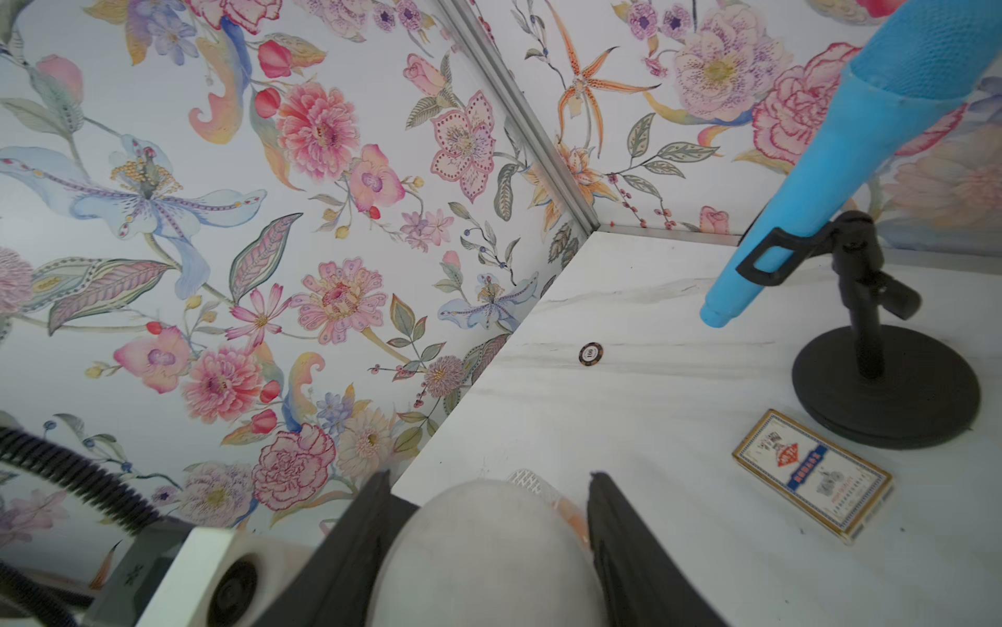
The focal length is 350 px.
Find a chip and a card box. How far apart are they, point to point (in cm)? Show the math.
Chip: pixel (591, 353), depth: about 56.0 cm
Card box: pixel (814, 477), depth: about 29.7 cm
Gap in the image plane: about 12.9 cm
Depth gap = 56.0 - 29.7 = 26.3 cm
Straight-line distance = sqrt(gap in the image plane^2 + depth gap^2) = sqrt(12.9^2 + 26.3^2) = 29.3 cm
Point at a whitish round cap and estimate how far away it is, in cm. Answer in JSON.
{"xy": [487, 542], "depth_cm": 7.8}
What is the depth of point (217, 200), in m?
0.52
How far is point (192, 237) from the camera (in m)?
0.52
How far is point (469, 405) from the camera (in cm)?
67.8
